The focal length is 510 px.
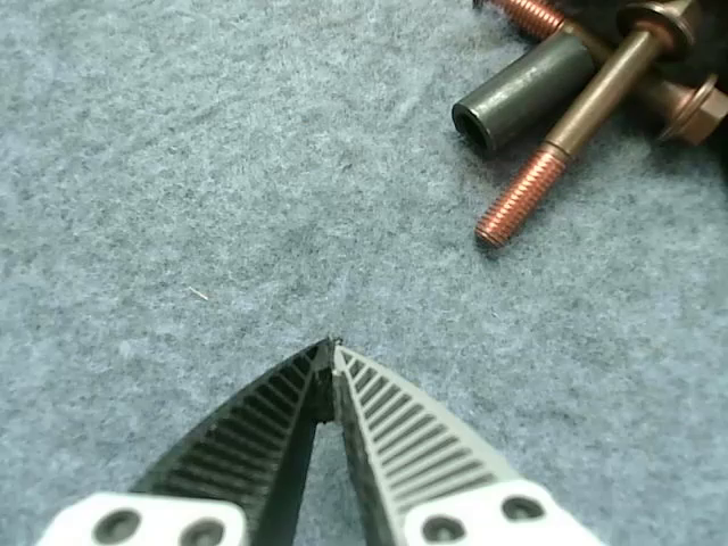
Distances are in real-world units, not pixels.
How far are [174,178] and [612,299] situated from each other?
0.413ft

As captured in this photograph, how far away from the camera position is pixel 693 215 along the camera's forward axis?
0.464ft

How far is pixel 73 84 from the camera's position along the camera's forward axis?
0.496ft

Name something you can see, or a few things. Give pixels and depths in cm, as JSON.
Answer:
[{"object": "dark tubular sleeve", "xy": [526, 93], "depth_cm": 13.2}, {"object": "threaded copper-coloured bolt", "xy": [592, 108], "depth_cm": 13.0}]

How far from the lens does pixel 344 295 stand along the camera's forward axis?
0.463 feet

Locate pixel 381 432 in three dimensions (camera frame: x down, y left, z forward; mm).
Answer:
(30, -3, 96)

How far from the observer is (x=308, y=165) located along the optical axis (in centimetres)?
14.6

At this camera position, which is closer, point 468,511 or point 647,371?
point 468,511

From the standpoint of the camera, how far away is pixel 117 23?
15.3 centimetres

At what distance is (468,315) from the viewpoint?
13.9cm

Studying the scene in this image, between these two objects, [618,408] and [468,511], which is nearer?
[468,511]

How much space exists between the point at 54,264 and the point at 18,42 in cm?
7.0

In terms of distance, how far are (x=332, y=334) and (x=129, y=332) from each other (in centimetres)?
5.6

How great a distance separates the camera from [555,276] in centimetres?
14.0

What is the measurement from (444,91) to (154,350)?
0.109 metres

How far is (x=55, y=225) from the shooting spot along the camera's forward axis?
0.146m

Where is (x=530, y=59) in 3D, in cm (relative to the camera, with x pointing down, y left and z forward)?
(-5.5, -4.3, 13.2)

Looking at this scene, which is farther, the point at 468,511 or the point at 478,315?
the point at 478,315
